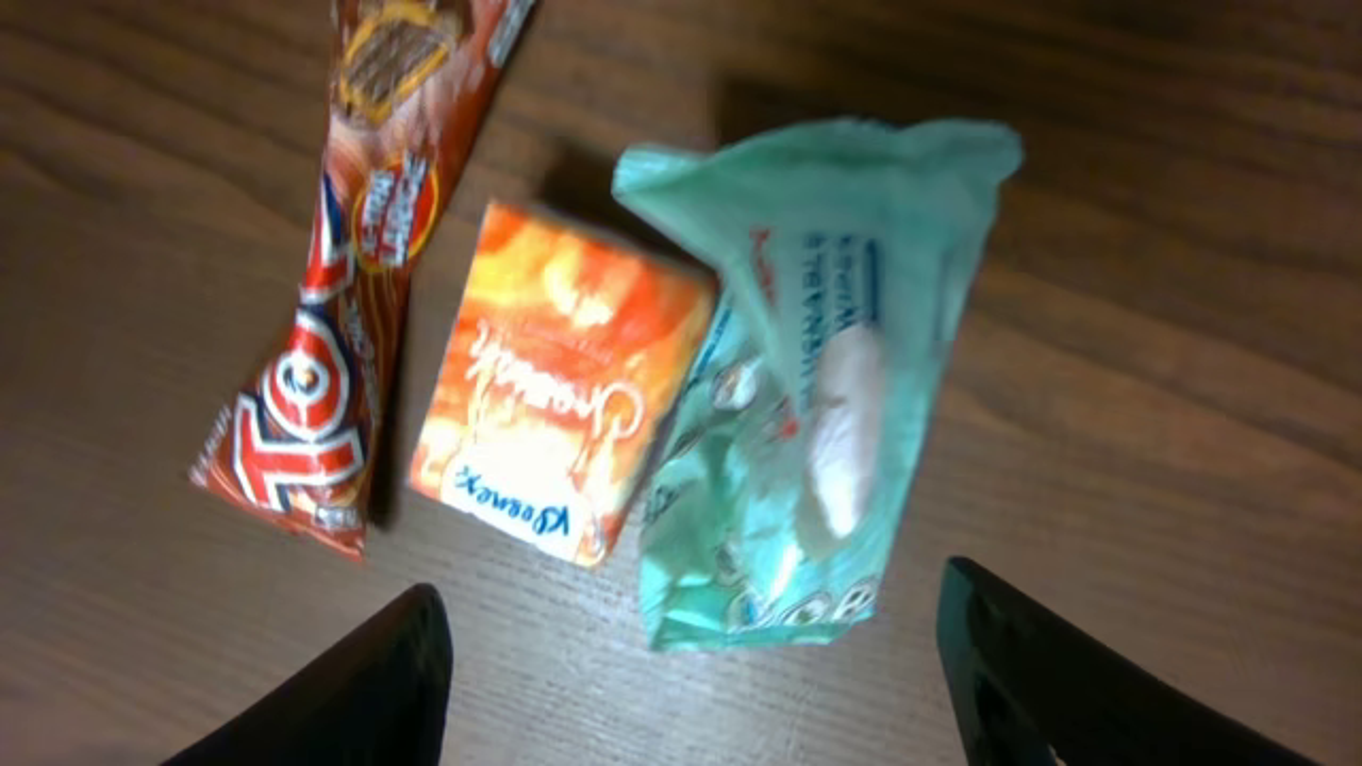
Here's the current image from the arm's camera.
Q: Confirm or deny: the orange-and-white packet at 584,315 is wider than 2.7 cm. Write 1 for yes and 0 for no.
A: 1
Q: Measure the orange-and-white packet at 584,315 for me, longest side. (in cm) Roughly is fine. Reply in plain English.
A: It measures roughly 7 cm.
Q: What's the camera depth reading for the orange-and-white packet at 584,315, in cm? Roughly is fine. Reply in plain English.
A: Close to 15 cm.
